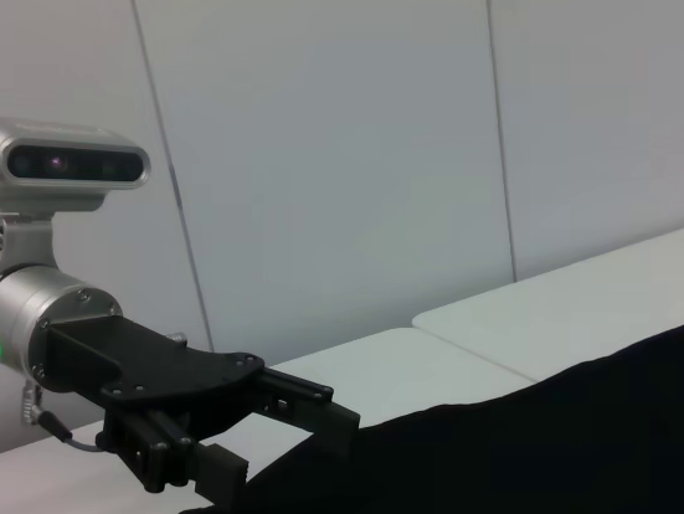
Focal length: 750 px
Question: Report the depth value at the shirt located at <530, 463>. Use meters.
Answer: 0.535

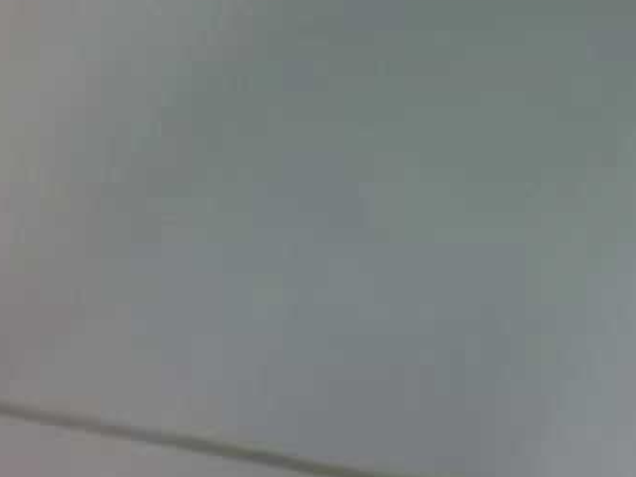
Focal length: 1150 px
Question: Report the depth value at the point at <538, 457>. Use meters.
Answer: 0.361

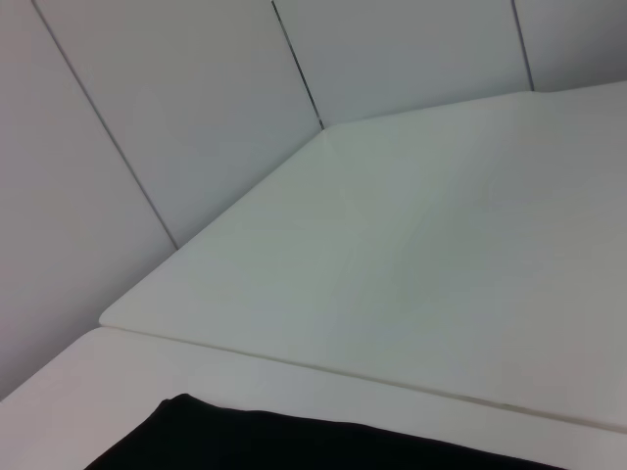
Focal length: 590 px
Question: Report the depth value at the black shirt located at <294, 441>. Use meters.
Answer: 0.459

